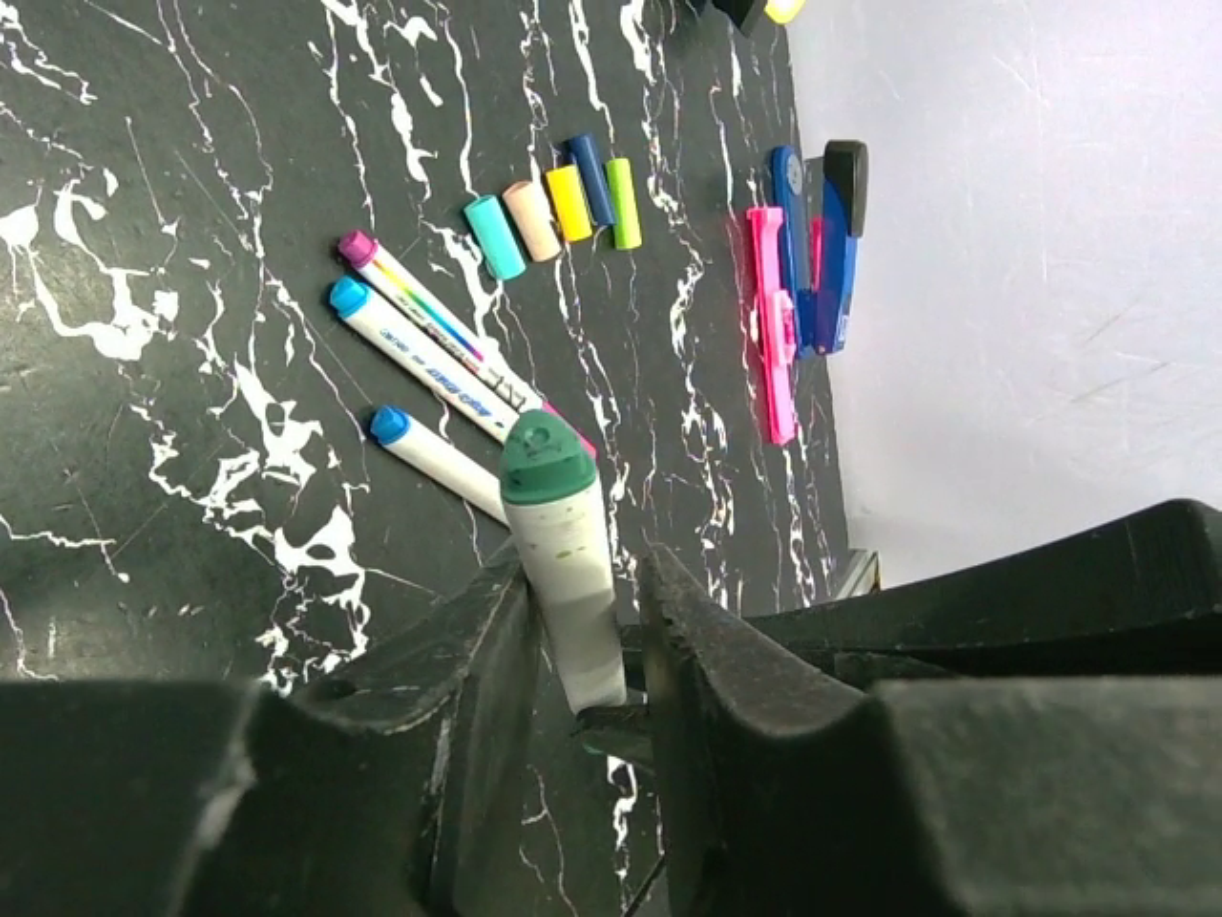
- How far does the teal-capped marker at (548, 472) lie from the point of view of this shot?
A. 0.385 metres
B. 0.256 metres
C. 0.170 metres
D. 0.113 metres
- D
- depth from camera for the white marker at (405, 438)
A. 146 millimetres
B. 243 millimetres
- B
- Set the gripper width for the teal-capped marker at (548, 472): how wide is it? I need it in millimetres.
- 15 millimetres.
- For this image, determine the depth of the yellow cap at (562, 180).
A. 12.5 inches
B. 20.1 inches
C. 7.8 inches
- A
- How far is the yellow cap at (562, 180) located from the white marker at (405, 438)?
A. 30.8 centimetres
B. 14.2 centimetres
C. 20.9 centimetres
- B
